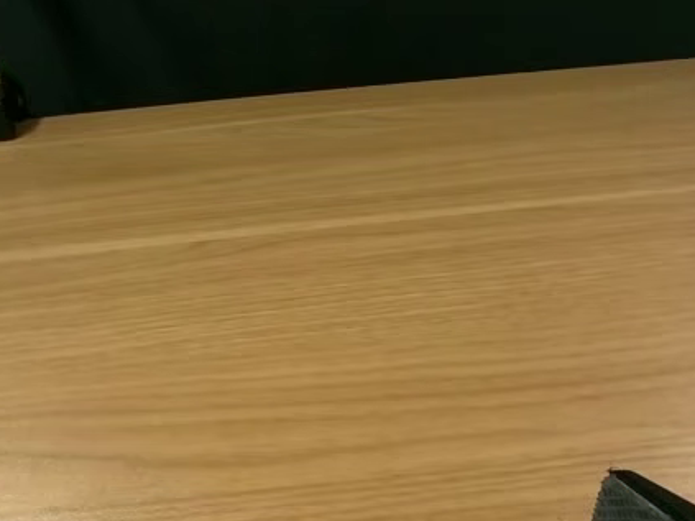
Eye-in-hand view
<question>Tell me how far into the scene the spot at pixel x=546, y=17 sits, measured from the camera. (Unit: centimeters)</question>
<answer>68.8 centimeters</answer>
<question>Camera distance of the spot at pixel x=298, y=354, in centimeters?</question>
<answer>32.0 centimeters</answer>
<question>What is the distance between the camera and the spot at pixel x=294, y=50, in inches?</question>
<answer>26.7 inches</answer>
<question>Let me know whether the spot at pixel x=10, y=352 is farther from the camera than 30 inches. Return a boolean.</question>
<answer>false</answer>
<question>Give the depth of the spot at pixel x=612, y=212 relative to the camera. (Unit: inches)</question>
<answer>16.6 inches</answer>
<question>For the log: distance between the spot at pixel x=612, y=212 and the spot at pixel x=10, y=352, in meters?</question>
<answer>0.369 meters</answer>
